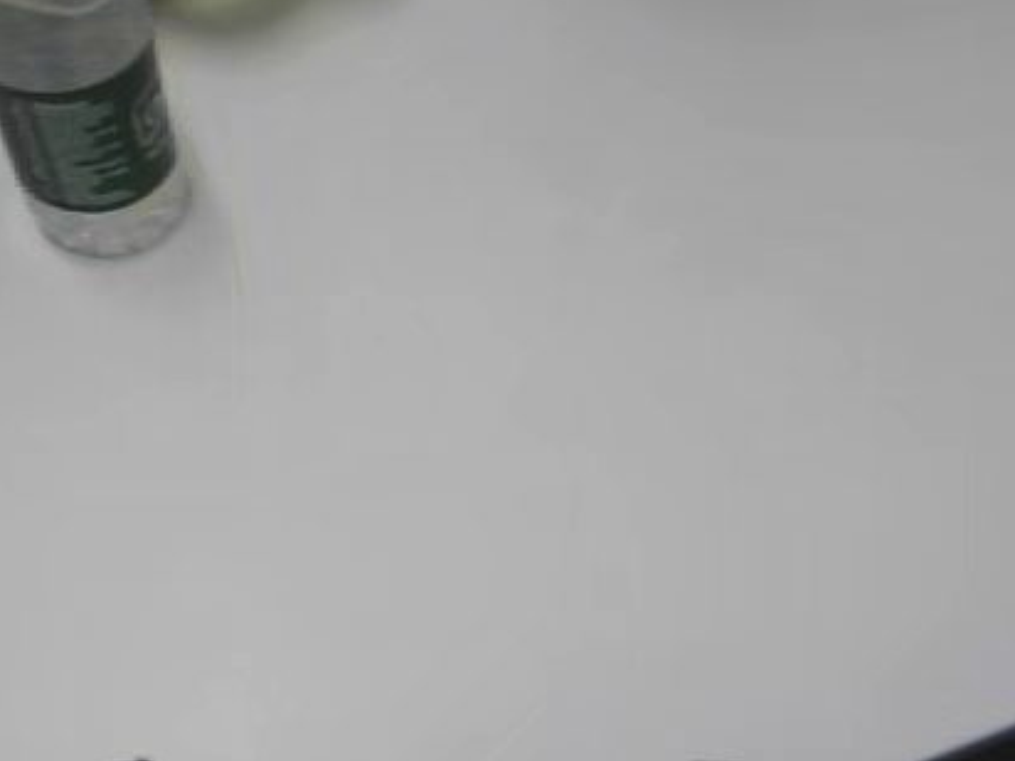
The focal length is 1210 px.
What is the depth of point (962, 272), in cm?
44.1
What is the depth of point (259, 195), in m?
0.46
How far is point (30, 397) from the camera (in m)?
0.41
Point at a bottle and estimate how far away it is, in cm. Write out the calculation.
Position in the image: (62, 48)
Opposite edges: (0, 129), (159, 76)
Size in the image = sqrt((159 - 0)**2 + (129 - 76)**2) = 168 px
Physical size ~ 5.4 cm
Distance from the camera = focal length * physical size / size in the image = 1210 * 5.4 / 168 = 38.9 cm
